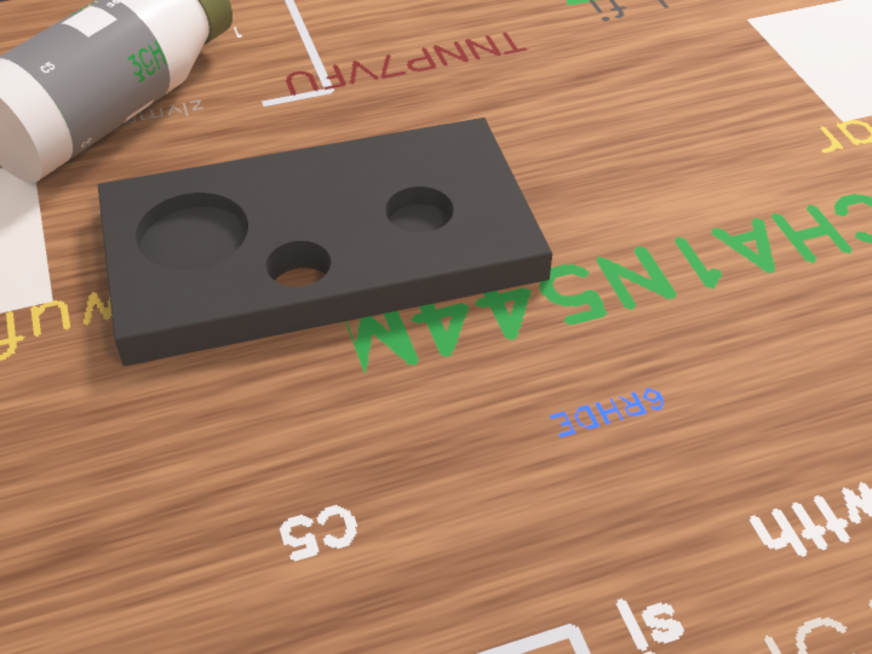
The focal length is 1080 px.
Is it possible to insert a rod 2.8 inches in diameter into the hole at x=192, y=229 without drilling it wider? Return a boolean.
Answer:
false
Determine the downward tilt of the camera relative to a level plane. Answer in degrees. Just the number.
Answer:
49
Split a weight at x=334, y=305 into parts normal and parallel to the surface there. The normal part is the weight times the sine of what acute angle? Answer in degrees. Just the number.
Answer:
0
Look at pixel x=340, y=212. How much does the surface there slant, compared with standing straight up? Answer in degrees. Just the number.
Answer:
90
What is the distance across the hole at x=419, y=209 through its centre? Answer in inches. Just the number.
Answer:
1.0
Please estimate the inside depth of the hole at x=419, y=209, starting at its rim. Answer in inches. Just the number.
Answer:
0.4
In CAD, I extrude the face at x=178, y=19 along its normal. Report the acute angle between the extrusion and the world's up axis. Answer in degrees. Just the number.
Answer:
57
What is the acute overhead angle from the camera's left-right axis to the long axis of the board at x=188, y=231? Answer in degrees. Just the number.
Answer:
16
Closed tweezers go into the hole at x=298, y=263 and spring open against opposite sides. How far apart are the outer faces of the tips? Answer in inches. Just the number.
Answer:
0.9
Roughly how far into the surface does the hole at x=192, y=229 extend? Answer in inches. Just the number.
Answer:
0.3
